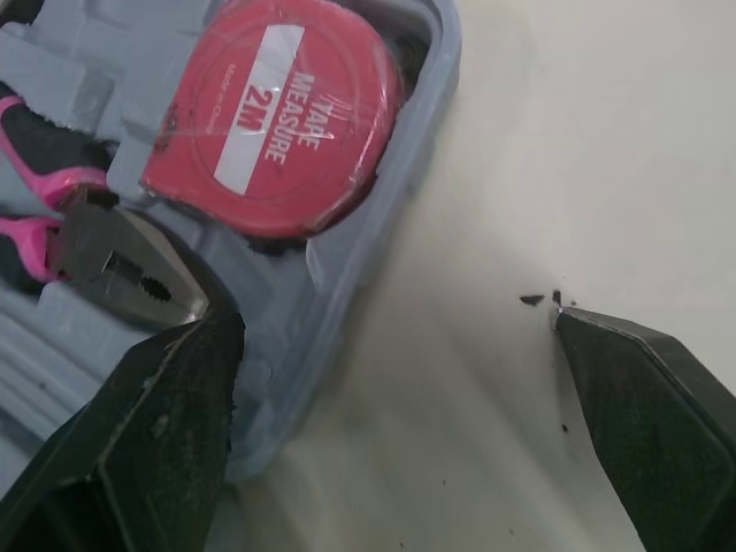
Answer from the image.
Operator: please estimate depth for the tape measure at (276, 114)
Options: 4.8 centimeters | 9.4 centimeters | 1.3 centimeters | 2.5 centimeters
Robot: 9.4 centimeters
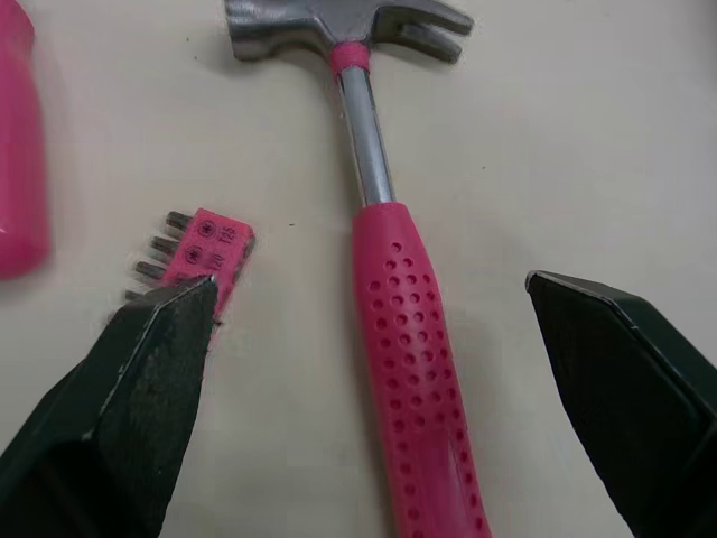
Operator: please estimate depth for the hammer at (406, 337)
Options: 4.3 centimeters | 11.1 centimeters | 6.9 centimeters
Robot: 11.1 centimeters
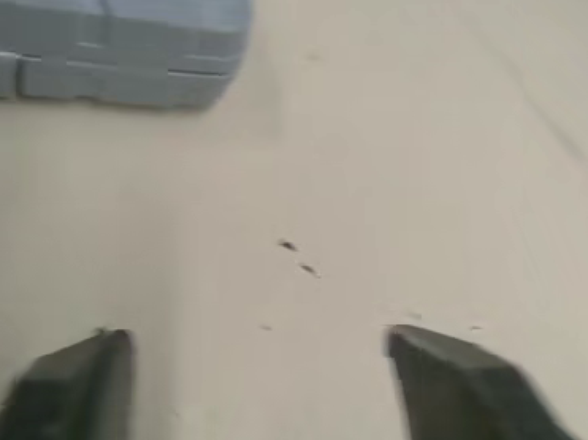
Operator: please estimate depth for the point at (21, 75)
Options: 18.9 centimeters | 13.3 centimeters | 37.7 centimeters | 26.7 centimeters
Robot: 18.9 centimeters
